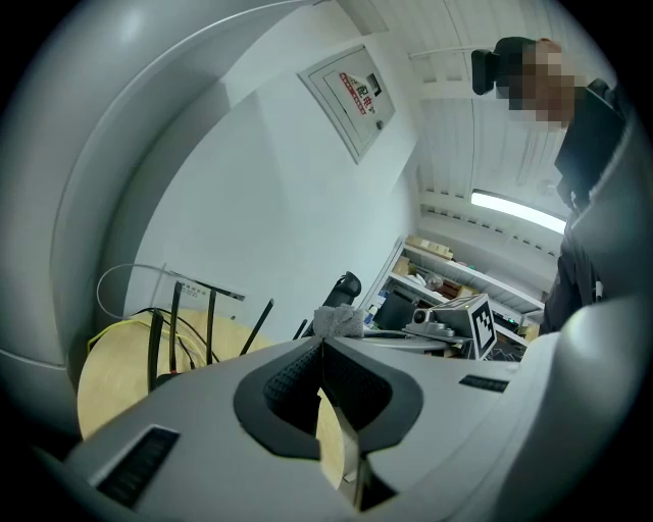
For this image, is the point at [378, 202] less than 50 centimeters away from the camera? no
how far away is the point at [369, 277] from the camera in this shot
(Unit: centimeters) I'd say 181.2 centimeters.
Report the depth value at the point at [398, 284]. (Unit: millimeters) 2224 millimeters from the camera.
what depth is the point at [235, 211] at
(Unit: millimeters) Approximately 444 millimeters.
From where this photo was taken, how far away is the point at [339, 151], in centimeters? It's roughly 62.0 centimeters from the lens.
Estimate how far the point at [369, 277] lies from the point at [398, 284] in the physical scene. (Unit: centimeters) About 73.4 centimeters.
